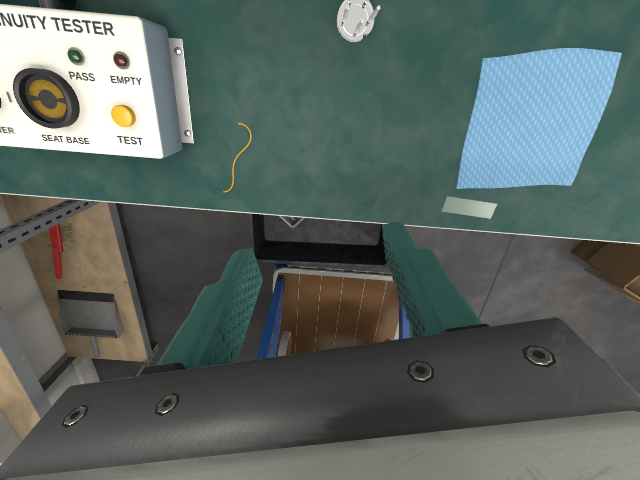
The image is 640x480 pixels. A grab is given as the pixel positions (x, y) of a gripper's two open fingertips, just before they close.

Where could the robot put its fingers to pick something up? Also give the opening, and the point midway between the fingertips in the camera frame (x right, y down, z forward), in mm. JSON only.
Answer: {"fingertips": [[115, 92], [133, 137]], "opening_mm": 43, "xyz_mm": [-201, -128, 309]}

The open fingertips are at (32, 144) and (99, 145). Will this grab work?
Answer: No

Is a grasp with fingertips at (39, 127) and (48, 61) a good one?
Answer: Yes

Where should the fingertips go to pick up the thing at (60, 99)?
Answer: [[32, 56], [66, 138]]

